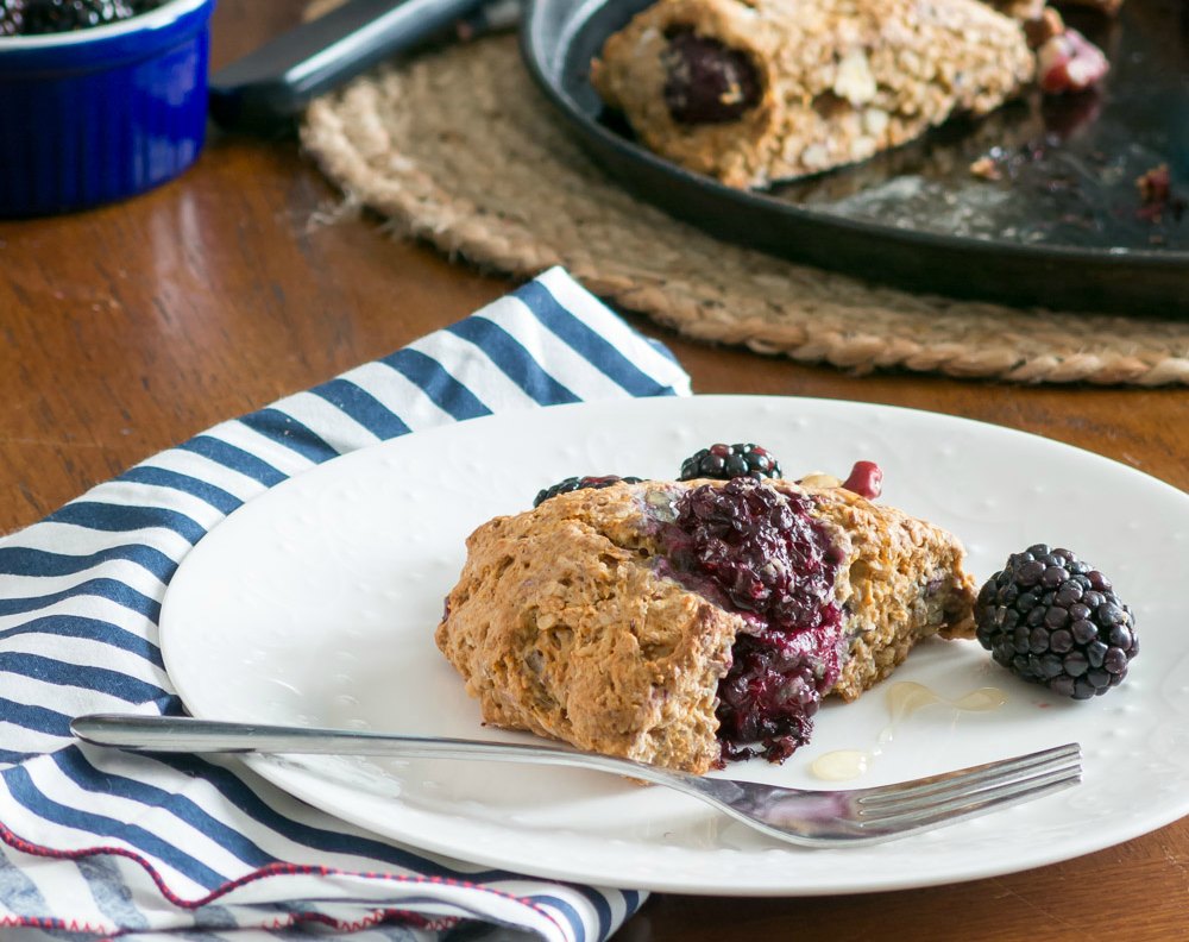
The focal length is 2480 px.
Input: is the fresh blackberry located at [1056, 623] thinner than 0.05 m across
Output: Yes
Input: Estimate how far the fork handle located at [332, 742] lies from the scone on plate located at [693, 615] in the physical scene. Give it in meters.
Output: About 0.066 m
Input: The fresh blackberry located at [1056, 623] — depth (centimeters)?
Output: About 45.0 cm
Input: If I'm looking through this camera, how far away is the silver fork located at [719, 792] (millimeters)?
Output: About 419 mm
